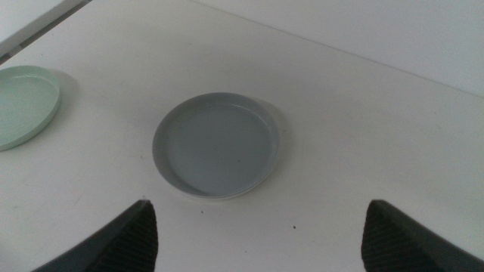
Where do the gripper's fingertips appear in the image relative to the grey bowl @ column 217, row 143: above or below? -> Below
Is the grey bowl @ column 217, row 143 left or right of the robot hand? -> Left
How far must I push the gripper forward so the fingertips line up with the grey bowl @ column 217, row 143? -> Around 37.5 cm
